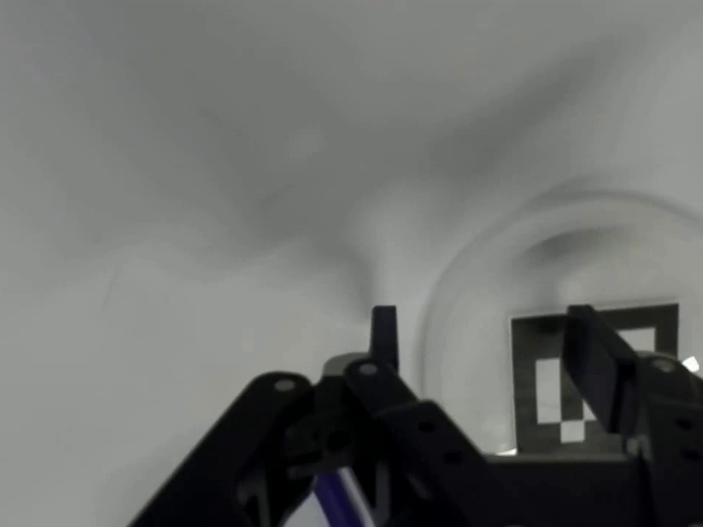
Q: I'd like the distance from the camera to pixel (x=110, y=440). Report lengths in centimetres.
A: I'd say 20.7 centimetres.
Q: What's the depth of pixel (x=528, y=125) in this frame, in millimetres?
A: Approximately 166 millimetres.
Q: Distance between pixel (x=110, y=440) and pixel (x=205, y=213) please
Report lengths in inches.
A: About 3.8 inches, straight-line.
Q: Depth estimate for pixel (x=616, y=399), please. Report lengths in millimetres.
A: It's roughly 130 millimetres from the lens.
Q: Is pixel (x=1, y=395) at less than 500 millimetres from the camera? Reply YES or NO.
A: YES
